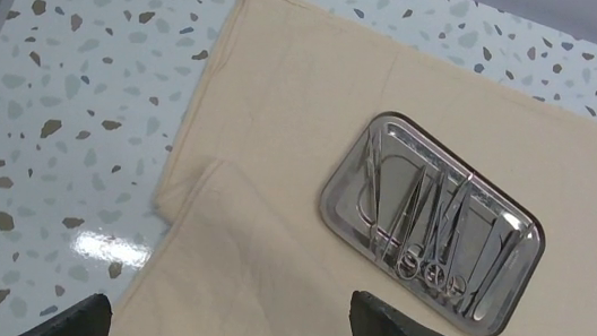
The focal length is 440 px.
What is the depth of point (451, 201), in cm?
49.7
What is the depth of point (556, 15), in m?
0.574
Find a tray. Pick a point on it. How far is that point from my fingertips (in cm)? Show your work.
Where the fingertips would meet: at (230, 300), depth ≈ 14.8 cm
Tray: at (429, 225), depth ≈ 48.6 cm
Ahead = object depth - fingertip depth = 48.6 - 14.8 = 33.8 cm
Right of the fingertips ≈ 20.1 cm
Down from the fingertips ≈ -2.7 cm
Total distance = √(ahead² + right² + down²) = √(33.8² + 20.1² + (-2.7)²) = 39.4 cm
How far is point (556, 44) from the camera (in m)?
0.579
